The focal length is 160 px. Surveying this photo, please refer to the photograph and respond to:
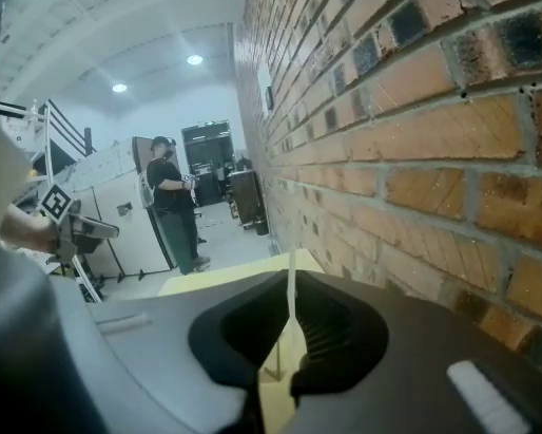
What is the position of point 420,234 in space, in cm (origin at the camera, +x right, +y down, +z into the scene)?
(17.6, 2.8, 14.2)

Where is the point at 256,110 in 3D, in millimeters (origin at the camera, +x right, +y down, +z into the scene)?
(-138, -848, 1114)

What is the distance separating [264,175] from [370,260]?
1.478 m

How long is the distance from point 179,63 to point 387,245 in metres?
6.907

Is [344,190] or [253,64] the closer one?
[344,190]

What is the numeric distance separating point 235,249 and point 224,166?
3.643 metres

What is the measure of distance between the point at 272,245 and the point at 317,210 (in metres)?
1.910

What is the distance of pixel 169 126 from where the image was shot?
431.2 centimetres

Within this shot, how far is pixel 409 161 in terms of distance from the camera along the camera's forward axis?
0.130 metres

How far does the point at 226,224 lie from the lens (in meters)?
3.613

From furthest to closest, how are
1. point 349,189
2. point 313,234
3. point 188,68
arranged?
point 188,68, point 313,234, point 349,189

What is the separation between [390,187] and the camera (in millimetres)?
171

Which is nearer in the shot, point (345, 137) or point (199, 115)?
point (345, 137)

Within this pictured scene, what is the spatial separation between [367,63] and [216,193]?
5649mm

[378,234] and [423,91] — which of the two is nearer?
[423,91]

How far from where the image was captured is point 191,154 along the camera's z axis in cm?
487.4

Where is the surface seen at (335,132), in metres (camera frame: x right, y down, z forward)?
(0.119, -0.156, 0.252)

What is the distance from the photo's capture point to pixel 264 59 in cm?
55.0

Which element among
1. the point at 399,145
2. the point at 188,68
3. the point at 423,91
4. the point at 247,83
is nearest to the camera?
the point at 423,91

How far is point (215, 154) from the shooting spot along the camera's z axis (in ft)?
16.398

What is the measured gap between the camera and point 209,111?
4.402m

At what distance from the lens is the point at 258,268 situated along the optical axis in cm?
61.3

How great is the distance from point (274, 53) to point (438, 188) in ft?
2.180
